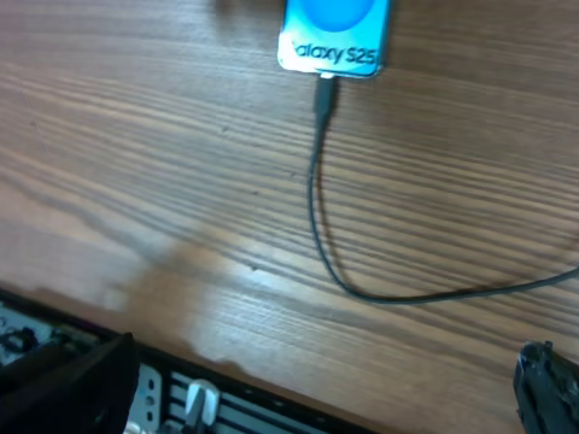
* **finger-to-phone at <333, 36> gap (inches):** 8.4
